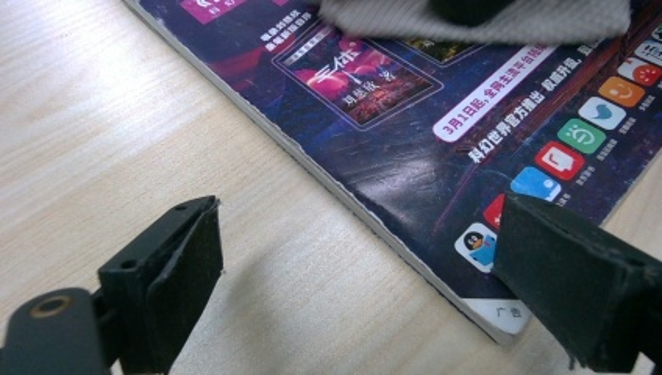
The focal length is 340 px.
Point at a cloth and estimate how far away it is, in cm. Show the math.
Position in the image: (391, 21)
Edges: (330, 22), (629, 22)
Size in the image = 629 - 330 = 299 px
True size: about 12.1 cm
Distance from the camera = focal length * true size / size in the image = 340 * 12.1 / 299 = 13.8 cm
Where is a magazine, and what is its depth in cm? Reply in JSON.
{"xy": [406, 132], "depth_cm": 12.6}
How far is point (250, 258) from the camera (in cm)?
11.3
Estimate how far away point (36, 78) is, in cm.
16.7
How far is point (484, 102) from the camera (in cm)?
13.1
